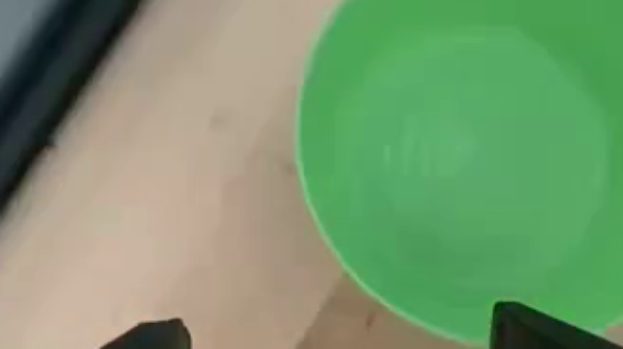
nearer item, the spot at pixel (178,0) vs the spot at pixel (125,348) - the spot at pixel (125,348)
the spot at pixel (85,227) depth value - 0.211 m
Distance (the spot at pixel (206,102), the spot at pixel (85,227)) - 0.061 m
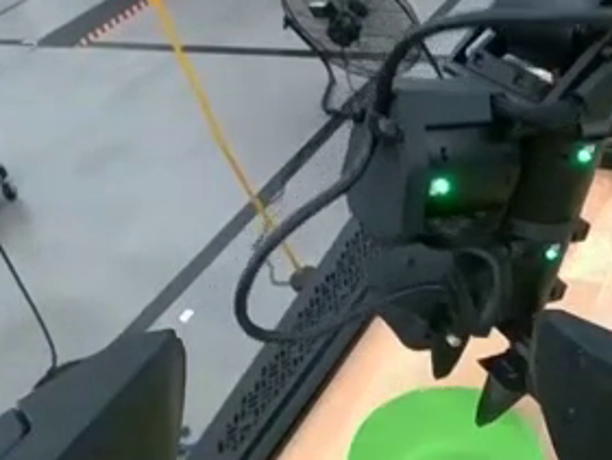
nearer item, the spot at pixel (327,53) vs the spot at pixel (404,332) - the spot at pixel (404,332)
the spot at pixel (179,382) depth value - 0.101 m
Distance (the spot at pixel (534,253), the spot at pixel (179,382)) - 0.295 m
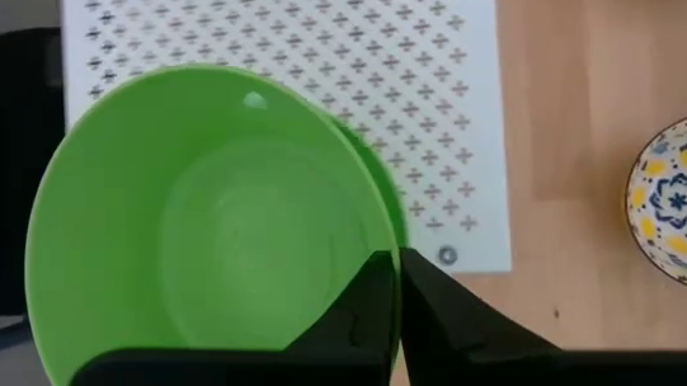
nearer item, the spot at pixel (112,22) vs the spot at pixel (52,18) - the spot at pixel (112,22)
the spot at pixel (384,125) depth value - 0.204 m
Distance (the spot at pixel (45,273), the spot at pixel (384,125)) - 0.149 m
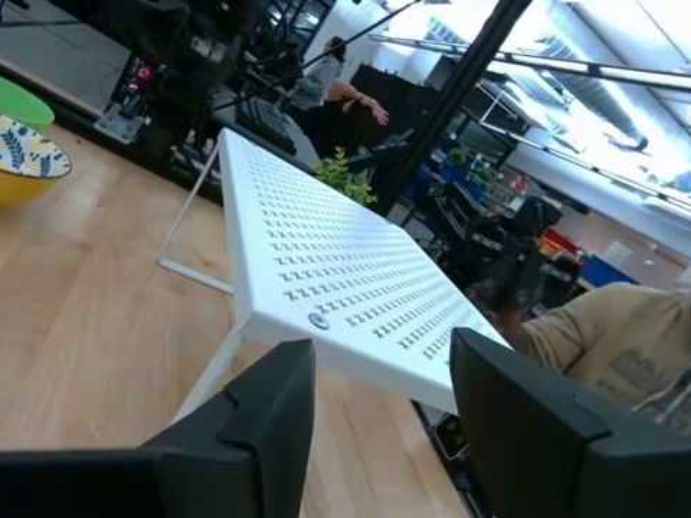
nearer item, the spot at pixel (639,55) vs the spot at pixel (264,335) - the spot at pixel (264,335)
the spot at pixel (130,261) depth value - 0.455 m
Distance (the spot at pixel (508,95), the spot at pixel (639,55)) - 1.032 m
